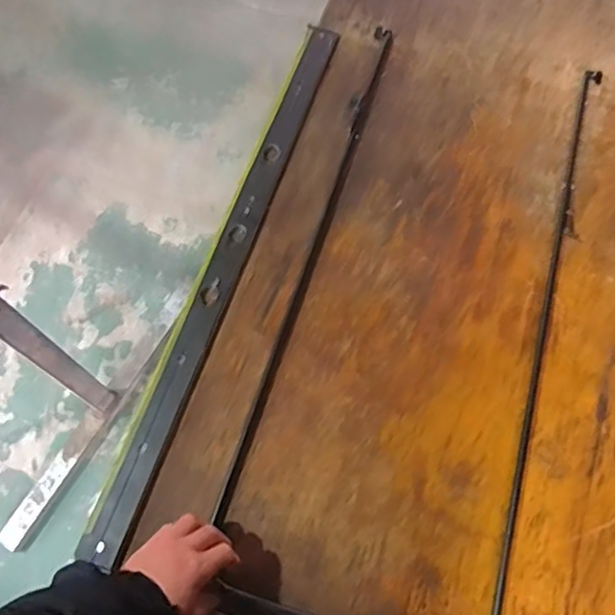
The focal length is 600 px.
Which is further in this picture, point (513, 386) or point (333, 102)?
point (333, 102)

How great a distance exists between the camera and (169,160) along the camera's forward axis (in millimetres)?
1873

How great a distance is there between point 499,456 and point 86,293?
50.41 inches

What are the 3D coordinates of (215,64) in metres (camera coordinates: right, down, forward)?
(-0.304, -0.807, 2.010)

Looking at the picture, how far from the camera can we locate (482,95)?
0.97 meters

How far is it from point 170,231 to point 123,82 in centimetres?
60.1

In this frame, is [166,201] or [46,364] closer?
[46,364]

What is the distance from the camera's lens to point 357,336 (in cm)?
80.5

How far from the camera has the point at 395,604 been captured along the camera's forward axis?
669mm

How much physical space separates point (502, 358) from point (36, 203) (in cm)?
149.8

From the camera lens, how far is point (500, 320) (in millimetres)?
807

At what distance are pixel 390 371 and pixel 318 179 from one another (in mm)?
318

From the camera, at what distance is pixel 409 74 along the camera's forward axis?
0.99 m

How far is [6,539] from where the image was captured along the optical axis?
1388mm

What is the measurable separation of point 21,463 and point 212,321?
3.123ft

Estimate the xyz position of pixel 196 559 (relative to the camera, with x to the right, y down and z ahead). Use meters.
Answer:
(-0.112, 0.253, 0.602)

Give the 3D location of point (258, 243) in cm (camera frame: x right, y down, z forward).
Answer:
(-7.0, -9.1, 85.8)

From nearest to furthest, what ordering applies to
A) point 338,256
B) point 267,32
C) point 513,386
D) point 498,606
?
point 498,606, point 513,386, point 338,256, point 267,32

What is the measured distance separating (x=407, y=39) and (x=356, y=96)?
0.15m

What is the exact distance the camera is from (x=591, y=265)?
33.13 inches

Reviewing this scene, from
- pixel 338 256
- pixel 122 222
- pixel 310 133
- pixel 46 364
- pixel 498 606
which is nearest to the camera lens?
pixel 498 606

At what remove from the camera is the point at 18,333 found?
1.07 m

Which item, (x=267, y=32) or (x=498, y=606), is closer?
(x=498, y=606)
